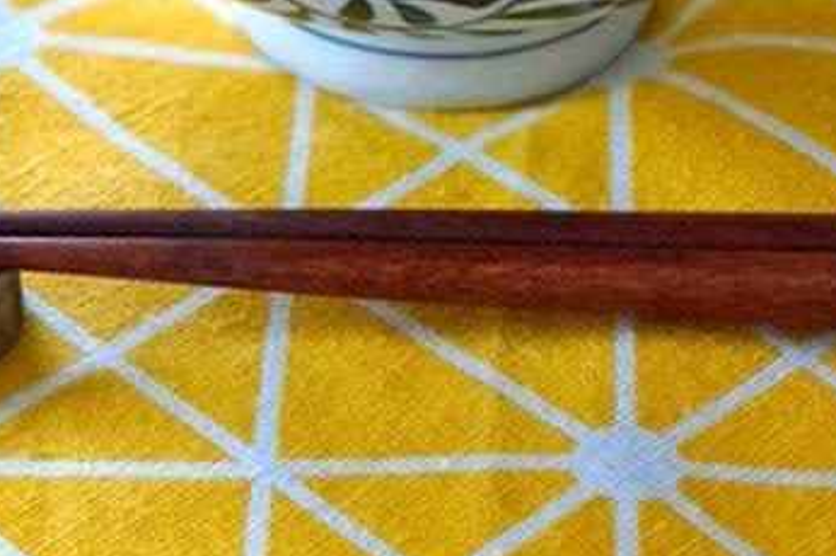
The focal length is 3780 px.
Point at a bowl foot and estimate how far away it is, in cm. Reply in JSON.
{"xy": [445, 61], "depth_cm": 45.4}
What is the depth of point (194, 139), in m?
0.455
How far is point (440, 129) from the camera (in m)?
0.456
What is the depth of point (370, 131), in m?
0.456
